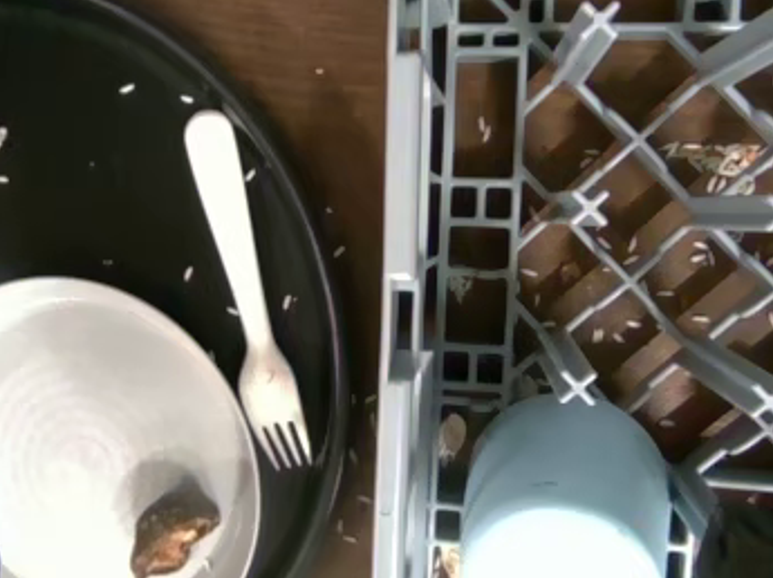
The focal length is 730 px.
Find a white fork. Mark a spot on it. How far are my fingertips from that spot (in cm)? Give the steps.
Where the fingertips would meet: at (335, 534), depth ≈ 9.5 cm
White fork: at (265, 379), depth ≈ 31.3 cm
Ahead = object depth - fingertip depth = 31.3 - 9.5 = 21.8 cm
Right of the fingertips ≈ -3.0 cm
Down from the fingertips ≈ 1.3 cm
Distance = sqrt(ahead^2 + right^2 + down^2) = sqrt(21.8^2 + (-3.0)^2 + 1.3^2) = 22.0 cm
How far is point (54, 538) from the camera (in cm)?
35.2
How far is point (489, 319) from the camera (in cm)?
29.9
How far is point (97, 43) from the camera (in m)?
0.326
